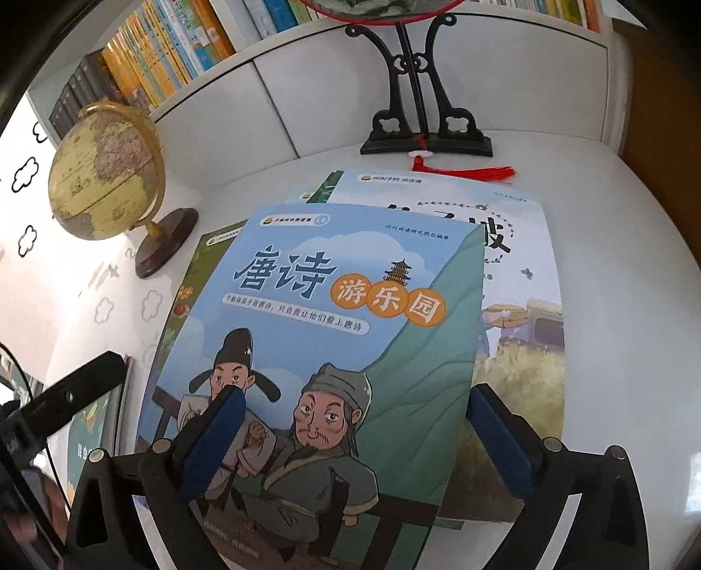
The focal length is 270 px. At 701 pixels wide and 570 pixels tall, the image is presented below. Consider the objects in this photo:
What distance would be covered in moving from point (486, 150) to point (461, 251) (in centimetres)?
18.5

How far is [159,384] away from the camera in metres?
0.131

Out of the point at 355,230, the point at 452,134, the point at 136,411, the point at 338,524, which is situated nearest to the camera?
the point at 338,524

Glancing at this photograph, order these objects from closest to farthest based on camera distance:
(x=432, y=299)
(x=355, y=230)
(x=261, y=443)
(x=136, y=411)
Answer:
(x=261, y=443)
(x=432, y=299)
(x=355, y=230)
(x=136, y=411)

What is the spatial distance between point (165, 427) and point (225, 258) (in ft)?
0.389

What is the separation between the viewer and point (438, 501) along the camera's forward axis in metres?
0.083

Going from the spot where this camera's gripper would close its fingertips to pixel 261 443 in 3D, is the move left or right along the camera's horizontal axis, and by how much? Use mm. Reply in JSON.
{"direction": "left", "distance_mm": 42}

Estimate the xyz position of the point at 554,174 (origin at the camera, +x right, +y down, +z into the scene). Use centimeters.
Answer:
(20.9, -14.2, 19.9)

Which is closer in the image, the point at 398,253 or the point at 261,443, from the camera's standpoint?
the point at 261,443

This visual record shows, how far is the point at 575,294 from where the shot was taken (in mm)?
137

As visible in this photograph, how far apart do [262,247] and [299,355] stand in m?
0.085

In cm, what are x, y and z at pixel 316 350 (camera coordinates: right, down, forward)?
(-1.8, 1.9, 12.5)

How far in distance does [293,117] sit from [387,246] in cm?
28.1

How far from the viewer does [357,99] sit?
265 millimetres

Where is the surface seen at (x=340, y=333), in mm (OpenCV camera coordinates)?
(-6, 10, 127)

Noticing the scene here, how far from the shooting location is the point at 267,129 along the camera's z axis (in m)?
0.303

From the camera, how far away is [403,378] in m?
0.112

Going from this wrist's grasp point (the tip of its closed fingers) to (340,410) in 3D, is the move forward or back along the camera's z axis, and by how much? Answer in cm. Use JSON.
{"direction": "back", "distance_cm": 2.0}

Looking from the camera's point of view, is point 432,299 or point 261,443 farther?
point 432,299

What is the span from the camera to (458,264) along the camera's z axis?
0.136 meters

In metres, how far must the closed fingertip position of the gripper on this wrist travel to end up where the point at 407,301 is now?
0.048

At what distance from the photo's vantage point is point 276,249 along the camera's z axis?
0.164 m

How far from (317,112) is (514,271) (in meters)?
0.311

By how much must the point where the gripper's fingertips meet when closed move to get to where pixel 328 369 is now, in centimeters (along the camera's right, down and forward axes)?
(-1.2, -1.0, -1.0)

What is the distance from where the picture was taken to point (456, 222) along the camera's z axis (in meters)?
0.151

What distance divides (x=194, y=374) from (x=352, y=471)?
99 mm

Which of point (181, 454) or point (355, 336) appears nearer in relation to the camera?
point (181, 454)
